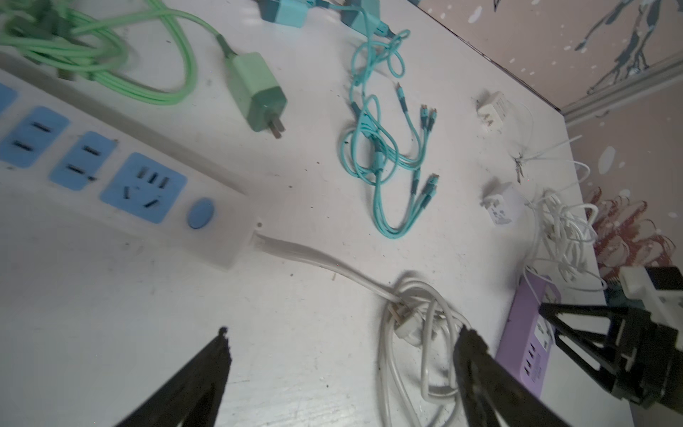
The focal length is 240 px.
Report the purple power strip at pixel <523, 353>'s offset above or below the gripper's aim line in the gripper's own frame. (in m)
down by 0.201
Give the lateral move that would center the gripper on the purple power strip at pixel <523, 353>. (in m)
right by 0.233
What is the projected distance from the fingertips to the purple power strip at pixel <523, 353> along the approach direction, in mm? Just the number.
129
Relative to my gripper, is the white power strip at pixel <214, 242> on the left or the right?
left
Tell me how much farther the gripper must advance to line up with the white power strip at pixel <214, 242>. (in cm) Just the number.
7.7
